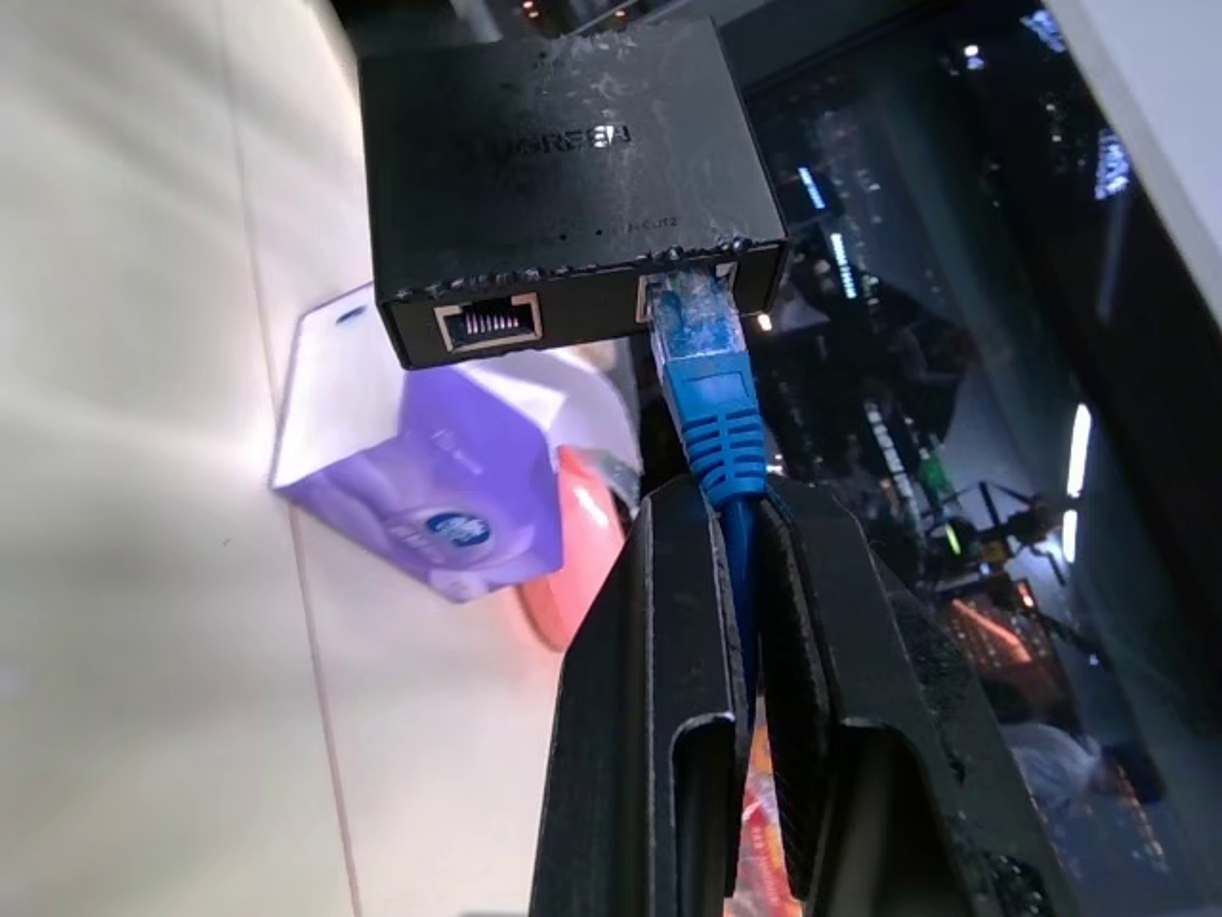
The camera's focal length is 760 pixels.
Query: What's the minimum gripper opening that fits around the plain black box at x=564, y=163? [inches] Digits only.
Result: 2.4
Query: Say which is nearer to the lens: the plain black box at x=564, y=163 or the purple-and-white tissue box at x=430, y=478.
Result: plain black box
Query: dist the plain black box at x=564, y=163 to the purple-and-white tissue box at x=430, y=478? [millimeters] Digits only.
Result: 207
